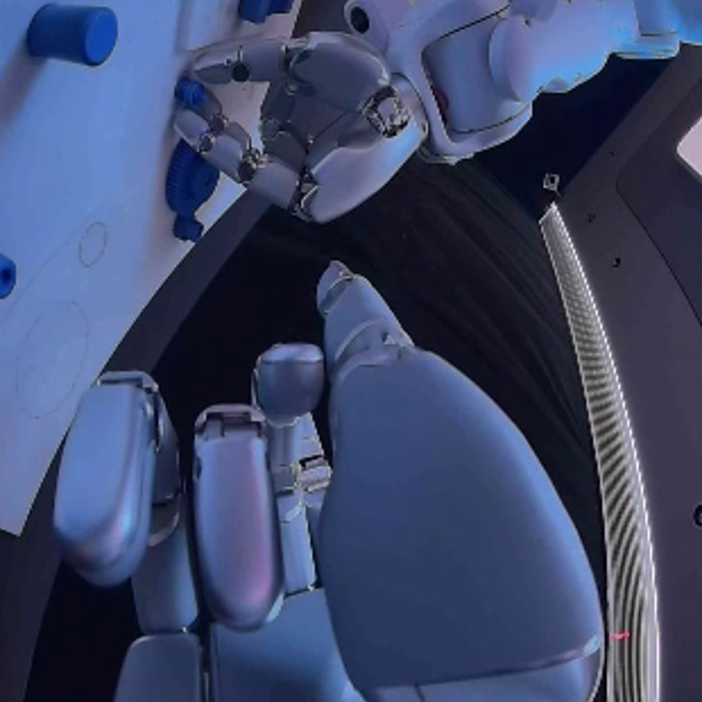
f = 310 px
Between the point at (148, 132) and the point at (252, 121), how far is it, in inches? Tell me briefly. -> Roughly 7 in.
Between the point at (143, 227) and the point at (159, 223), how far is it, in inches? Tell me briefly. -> Roughly 1 in.
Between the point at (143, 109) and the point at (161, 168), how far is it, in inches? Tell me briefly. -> Roughly 2 in.
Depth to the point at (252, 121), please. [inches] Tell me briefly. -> Estimated at 13 in.
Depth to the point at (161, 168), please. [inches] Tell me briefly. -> Approximately 9 in.
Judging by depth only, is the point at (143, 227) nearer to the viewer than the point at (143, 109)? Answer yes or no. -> no
